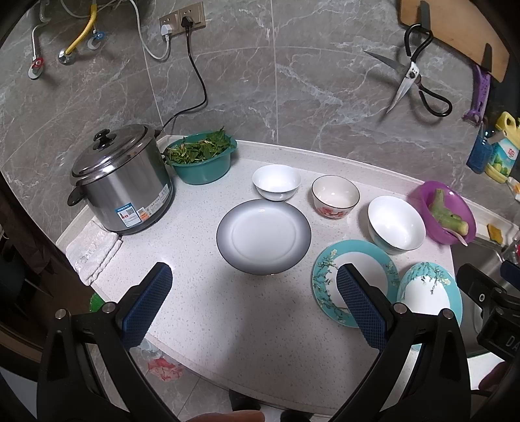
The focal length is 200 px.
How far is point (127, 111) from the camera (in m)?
0.50
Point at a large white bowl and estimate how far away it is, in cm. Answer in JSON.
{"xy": [396, 227], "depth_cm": 43.7}
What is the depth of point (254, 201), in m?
0.52
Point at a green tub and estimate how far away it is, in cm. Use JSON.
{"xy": [204, 172], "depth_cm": 53.7}
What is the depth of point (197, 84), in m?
0.49
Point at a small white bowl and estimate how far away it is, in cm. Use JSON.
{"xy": [277, 182], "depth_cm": 57.6}
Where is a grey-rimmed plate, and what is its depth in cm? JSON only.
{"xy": [262, 238], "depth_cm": 46.4}
